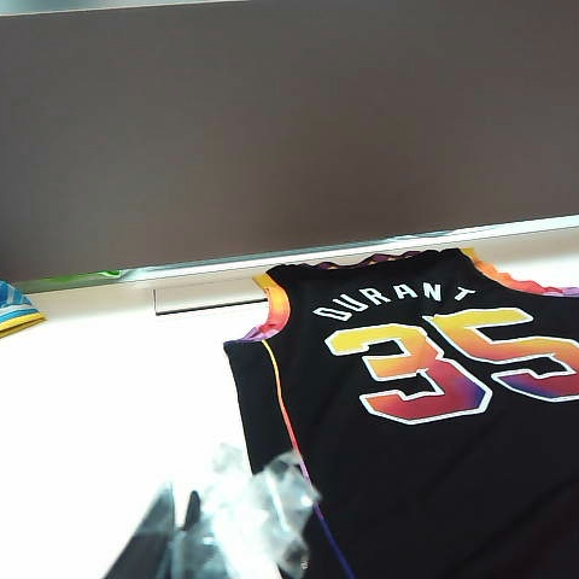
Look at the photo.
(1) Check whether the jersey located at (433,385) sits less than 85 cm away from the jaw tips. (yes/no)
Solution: Yes.
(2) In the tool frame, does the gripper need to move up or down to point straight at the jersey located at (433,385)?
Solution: Down.
